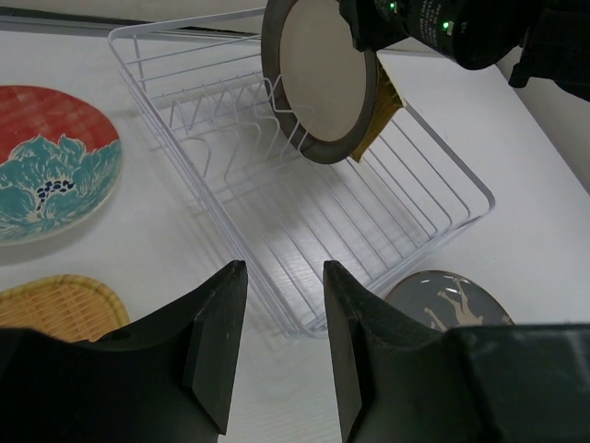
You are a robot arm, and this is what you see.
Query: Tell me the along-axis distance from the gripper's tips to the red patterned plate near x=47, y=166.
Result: 9.0in
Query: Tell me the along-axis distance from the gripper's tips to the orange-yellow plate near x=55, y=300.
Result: 3.2in
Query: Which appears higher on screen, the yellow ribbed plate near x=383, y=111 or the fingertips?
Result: the yellow ribbed plate near x=383, y=111
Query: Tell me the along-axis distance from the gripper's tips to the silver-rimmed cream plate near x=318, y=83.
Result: 12.7in
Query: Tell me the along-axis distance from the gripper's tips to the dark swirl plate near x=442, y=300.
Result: 5.4in
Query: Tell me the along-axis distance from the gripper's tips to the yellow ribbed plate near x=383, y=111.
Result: 11.5in
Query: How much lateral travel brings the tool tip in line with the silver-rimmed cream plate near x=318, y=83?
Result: 1.3in right
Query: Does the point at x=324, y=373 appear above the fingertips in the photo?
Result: no
